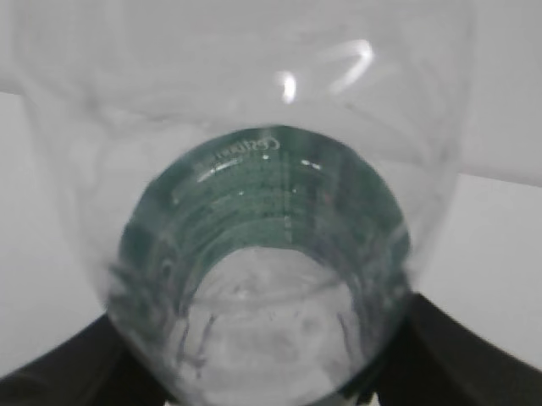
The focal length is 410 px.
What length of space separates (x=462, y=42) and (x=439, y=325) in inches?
12.60

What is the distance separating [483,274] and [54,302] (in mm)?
272

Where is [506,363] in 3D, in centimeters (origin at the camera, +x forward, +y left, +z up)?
(7.0, -3.9, -3.0)

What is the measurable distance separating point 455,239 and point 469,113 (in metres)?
0.132

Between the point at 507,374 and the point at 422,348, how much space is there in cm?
1.4

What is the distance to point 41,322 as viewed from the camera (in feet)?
0.728

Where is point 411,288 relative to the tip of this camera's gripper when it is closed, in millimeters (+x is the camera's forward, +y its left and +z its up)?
(147, -90, -40)

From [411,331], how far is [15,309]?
224 millimetres

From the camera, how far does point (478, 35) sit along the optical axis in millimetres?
341

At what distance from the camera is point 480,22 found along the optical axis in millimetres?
335

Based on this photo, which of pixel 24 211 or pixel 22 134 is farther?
pixel 22 134

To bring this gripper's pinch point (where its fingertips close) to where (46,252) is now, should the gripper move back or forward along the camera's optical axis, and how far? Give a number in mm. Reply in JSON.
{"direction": "forward", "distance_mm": 141}

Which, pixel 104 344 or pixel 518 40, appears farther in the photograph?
pixel 518 40

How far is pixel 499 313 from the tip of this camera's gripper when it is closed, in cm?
20.6

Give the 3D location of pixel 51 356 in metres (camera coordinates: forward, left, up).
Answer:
(0.073, 0.038, -0.029)

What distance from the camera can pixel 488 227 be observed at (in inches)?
13.10

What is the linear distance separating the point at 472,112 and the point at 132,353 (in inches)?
15.06

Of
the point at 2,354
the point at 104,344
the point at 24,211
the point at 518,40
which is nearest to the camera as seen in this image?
the point at 104,344

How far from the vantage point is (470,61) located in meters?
0.350

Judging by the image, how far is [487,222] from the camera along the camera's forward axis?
33.9cm

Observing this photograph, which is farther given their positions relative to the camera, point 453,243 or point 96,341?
point 453,243

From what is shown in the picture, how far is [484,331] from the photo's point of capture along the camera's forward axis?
248 millimetres

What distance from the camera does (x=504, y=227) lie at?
33.5cm

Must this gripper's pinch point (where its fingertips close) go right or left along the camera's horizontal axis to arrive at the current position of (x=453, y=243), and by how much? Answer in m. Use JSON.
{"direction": "right", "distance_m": 0.136}

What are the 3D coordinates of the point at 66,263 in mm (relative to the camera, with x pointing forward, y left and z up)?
(256, 126, -46)

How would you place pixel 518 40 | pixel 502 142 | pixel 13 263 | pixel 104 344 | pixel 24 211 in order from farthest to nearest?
pixel 502 142
pixel 518 40
pixel 24 211
pixel 13 263
pixel 104 344

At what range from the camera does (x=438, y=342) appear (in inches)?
3.02
